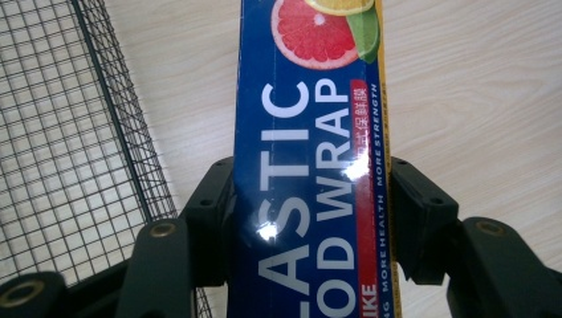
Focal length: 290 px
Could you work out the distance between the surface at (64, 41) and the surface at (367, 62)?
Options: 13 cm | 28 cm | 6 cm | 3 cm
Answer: 28 cm
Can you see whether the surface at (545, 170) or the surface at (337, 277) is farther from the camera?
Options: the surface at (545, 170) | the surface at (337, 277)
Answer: the surface at (545, 170)
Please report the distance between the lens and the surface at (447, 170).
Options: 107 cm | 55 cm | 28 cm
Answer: 28 cm
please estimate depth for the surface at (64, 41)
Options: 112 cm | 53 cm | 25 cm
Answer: 25 cm
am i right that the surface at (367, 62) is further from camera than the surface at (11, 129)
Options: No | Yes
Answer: No
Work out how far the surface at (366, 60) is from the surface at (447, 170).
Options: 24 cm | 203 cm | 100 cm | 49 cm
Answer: 24 cm
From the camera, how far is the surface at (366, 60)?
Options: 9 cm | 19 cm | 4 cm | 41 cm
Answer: 9 cm
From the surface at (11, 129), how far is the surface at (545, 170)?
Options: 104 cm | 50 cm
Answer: 50 cm
